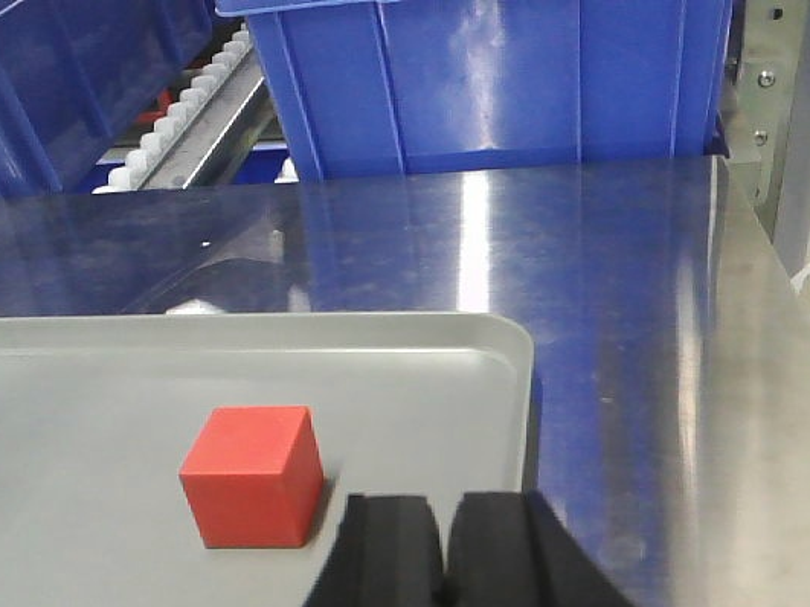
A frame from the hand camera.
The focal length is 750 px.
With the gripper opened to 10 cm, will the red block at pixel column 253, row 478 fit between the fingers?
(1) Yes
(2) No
1
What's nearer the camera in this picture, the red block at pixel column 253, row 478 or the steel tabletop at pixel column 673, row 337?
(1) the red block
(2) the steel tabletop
1
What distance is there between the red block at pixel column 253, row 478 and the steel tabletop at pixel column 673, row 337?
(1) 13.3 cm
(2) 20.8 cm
2
